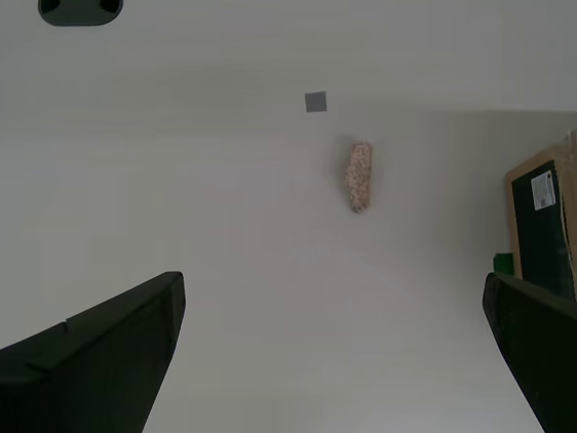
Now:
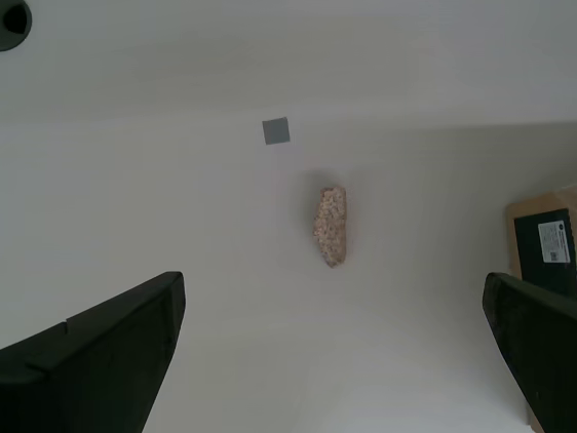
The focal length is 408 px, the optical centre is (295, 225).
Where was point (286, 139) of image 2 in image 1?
[324, 108]
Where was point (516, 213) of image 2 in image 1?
[513, 177]
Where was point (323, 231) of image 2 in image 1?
[353, 176]
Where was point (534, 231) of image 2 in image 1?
[527, 186]
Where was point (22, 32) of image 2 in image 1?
[114, 11]
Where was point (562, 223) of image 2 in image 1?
[549, 172]
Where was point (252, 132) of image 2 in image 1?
[295, 101]
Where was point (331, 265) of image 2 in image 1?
[356, 210]
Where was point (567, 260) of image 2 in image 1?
[553, 202]
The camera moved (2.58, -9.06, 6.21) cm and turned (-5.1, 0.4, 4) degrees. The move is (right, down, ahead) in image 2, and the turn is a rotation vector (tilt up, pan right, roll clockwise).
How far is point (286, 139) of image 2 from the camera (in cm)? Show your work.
Match in image 1: (324, 108)
Lens distortion: small
With the camera's turn undone = (324, 108) rotated by (5.1, -0.4, -4) degrees = (312, 66)
Parallax in y = 66 - 139 = -73 px
Pixels from centre = 66 - 225 = -159 px
Depth = (focal length × move down - pixels from centre × move ahead) / parallax = (408 × (-9.06) - (-159) × 6.21) / (-73) = (-3696.48 - (-987.39)) / (-73) = -2709.09 / (-73) = 37.1 cm
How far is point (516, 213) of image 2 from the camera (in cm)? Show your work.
Match in image 1: (513, 177)
Lens distortion: small
With the camera's turn undone = (513, 177) rotated by (5.1, -0.4, -4) degrees = (508, 125)
Parallax in y = 125 - 213 = -88 px
Pixels from centre = 125 - 225 = -100 px
Depth = (focal length × move down - pixels from centre × move ahead) / parallax = (408 × (-9.06) - (-100) × 6.21) / (-88) = (-3696.48 - (-621)) / (-88) = -3075.48 / (-88) = 34.9 cm
